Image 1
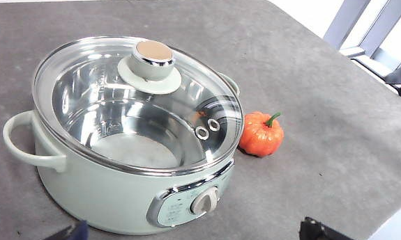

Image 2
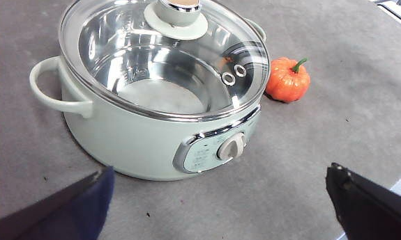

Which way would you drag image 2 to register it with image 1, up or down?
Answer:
down
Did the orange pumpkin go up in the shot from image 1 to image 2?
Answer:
yes
